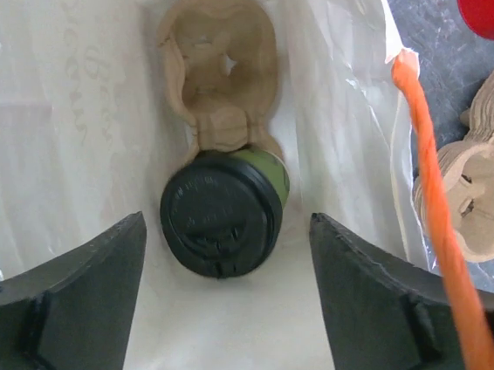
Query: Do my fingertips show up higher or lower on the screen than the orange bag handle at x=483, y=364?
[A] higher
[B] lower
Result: A
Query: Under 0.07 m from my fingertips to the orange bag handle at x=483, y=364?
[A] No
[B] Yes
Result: A
